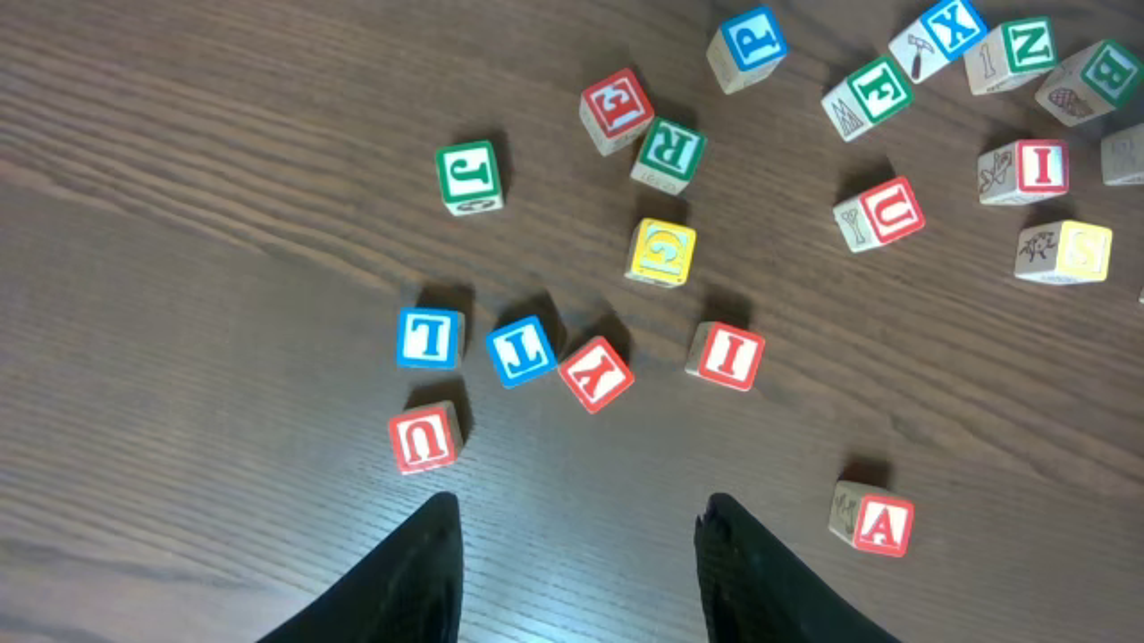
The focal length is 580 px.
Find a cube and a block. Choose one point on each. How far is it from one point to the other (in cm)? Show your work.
Cube: at (1066, 247), depth ≈ 32.0 cm
Block: at (617, 113), depth ≈ 31.0 cm
Gap across the image ≈ 26.0 cm
Depth gap = 32.0 - 31.0 = 1.0 cm
Total distance = √(gap across the image² + depth gap²) = √(26.0² + 1.0²) = 26.0 cm
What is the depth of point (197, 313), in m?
0.326
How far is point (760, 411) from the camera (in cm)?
34.1
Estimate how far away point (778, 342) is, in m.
0.342
